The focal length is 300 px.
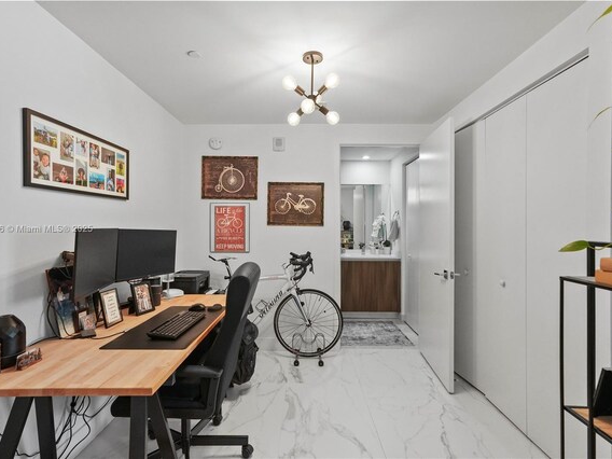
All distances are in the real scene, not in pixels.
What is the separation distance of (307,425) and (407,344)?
1944mm

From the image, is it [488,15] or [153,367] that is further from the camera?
[488,15]

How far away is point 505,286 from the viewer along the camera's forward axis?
2.22 m

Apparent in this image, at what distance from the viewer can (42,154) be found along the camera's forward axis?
5.16ft

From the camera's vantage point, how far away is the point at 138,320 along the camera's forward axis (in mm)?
1941

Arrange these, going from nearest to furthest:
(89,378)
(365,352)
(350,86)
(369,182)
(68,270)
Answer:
1. (89,378)
2. (68,270)
3. (350,86)
4. (365,352)
5. (369,182)

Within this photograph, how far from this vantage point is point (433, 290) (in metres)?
2.91

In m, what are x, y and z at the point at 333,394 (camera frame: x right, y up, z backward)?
(0.22, -1.37, -2.53)

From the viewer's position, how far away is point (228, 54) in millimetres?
2020

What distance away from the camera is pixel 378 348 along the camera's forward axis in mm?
3507

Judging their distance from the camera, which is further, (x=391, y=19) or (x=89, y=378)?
(x=391, y=19)

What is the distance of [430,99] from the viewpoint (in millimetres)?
2784

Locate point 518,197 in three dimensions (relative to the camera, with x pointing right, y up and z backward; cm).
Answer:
(144, 21, -209)

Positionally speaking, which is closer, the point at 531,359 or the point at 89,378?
the point at 89,378

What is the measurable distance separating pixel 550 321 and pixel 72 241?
114 inches

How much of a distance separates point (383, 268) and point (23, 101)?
13.9ft

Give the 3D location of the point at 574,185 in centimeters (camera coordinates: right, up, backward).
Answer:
(146, 24, -169)

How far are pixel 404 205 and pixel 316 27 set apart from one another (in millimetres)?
3286

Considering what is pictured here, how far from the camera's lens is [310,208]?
11.4 ft

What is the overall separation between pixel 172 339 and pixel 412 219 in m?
3.38

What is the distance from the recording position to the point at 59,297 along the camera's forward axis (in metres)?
1.61

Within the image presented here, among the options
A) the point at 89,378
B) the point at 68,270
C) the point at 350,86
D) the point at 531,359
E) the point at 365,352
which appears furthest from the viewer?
the point at 365,352

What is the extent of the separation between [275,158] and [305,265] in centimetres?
127
